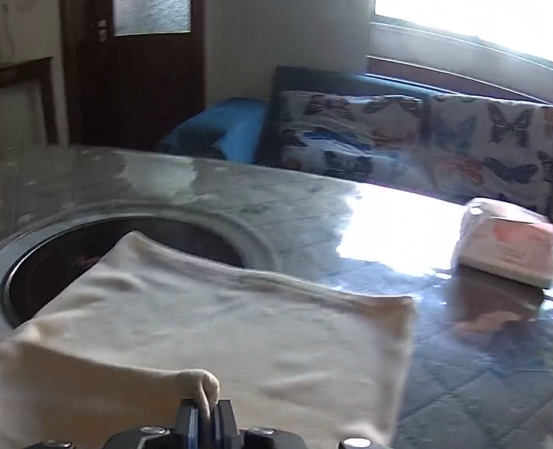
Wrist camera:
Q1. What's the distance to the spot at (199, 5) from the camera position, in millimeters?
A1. about 1967 mm

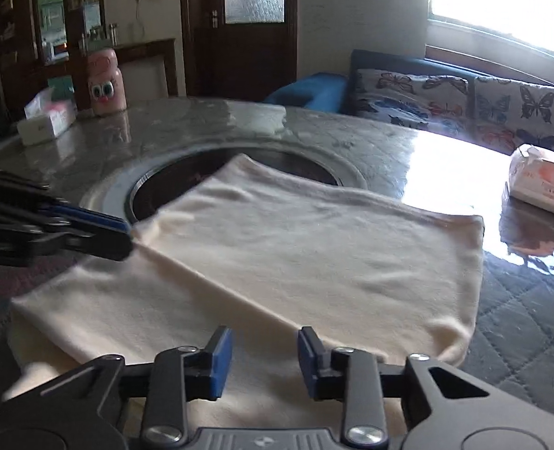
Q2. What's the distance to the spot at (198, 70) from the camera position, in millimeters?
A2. about 2346 mm

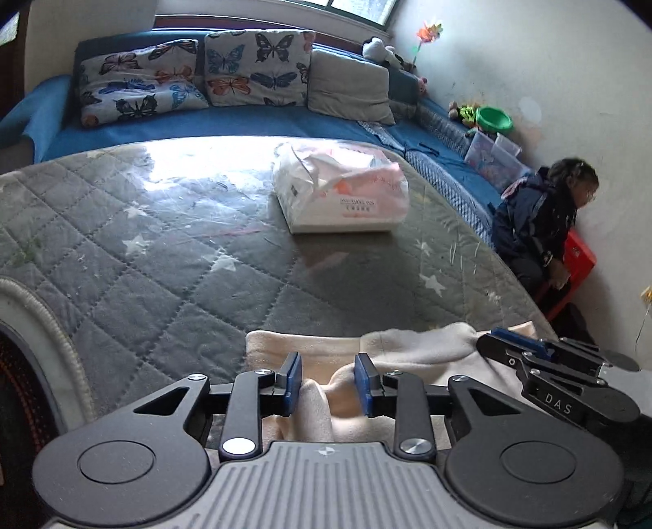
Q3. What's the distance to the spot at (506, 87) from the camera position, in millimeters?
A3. about 1469 mm

